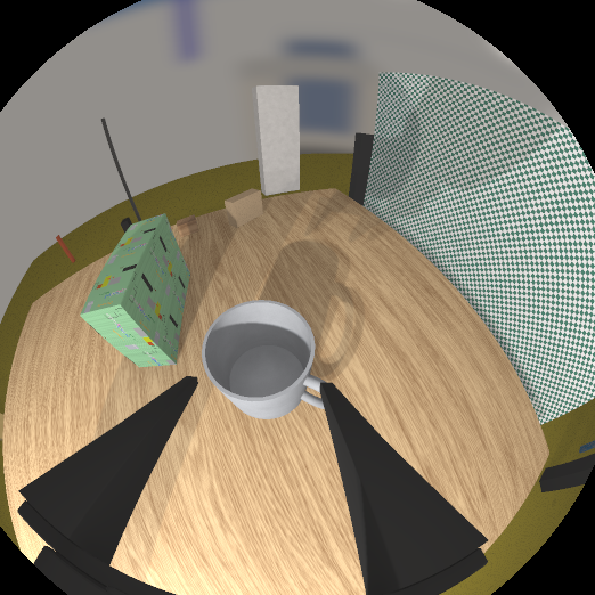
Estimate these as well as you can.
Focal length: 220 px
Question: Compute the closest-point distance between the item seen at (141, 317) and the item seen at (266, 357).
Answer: 73 mm

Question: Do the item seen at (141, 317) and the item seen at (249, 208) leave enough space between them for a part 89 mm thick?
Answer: Yes

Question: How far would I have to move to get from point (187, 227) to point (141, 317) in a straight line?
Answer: 309 mm

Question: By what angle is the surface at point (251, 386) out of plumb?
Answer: 90 degrees

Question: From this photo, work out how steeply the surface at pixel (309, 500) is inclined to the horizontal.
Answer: 0 degrees

